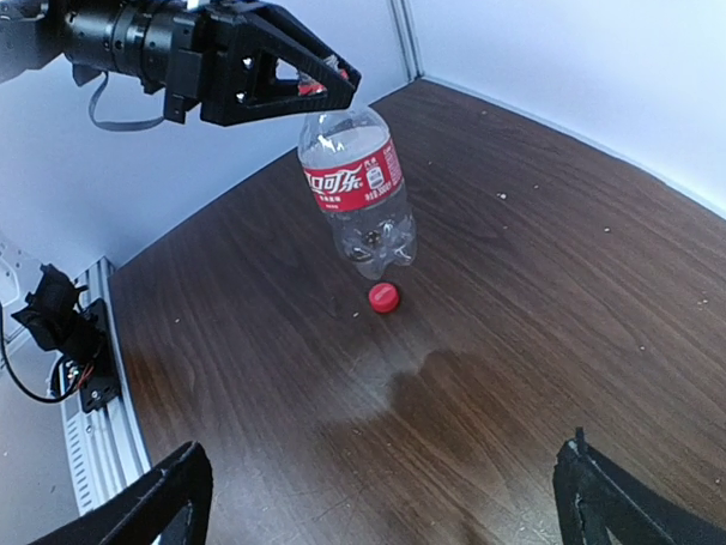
1. If this scene were split into depth-ordered layers for compositing, would the layer for the labelled bottle @ 354,186 sit below the layer for the red cap @ 383,296?
no
2. With y measured downward from the top of the image, whose center has the lower y number, the labelled bottle @ 354,186 or the red cap @ 383,296?
the labelled bottle
